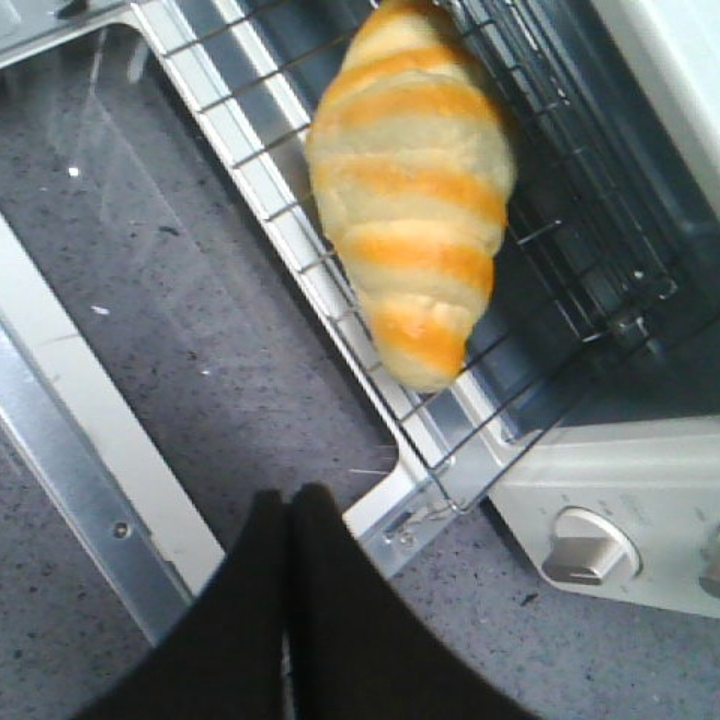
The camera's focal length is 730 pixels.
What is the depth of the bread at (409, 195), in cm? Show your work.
True size ≈ 7.3 cm
Endpoints: (320, 215), (514, 172)
Apparent size = √((514 − 320)² + (215 − 172)²) = 199 px
Depth = focal length × true size ÷ apparent size = 730 × 7.3 ÷ 199 = 26.8 cm
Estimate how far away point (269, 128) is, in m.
0.318
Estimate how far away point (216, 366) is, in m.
0.328
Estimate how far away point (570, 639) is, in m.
0.386
